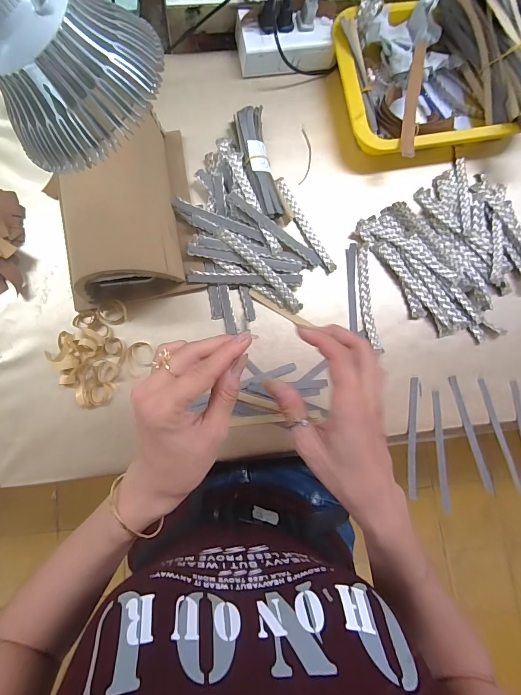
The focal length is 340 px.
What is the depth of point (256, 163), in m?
0.41
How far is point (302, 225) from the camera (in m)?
0.42
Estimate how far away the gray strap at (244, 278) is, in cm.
40.5
